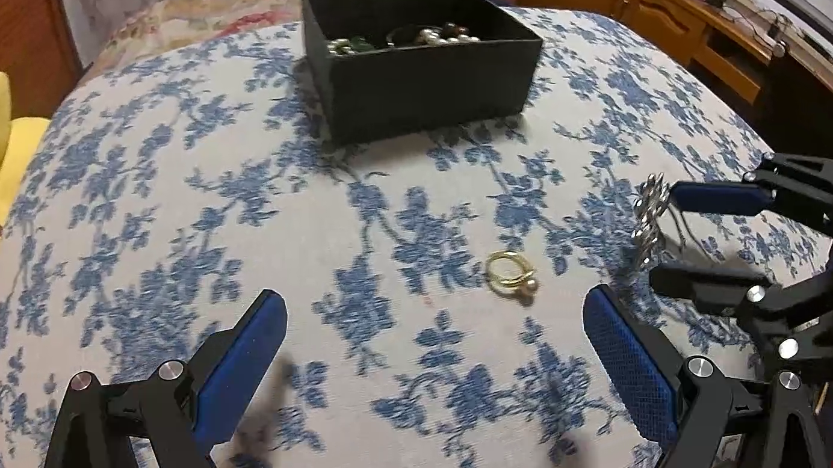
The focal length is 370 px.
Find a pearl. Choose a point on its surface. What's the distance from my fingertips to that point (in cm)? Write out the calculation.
Where the fingertips would meet: pixel (435, 283), depth: about 13.1 cm
Pearl: pixel (512, 272), depth: about 16.0 cm
Ahead = object depth - fingertip depth = 16.0 - 13.1 = 2.9 cm
Right of the fingertips: about 3.4 cm
Down from the fingertips: about 0.4 cm
Total distance = sqrt(ahead^2 + right^2 + down^2) = sqrt(2.9^2 + 3.4^2 + 0.4^2) = 4.5 cm
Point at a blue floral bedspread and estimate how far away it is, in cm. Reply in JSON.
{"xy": [196, 199], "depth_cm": 16.6}
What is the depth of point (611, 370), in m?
0.087
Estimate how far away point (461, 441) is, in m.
0.109
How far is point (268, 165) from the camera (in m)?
0.188
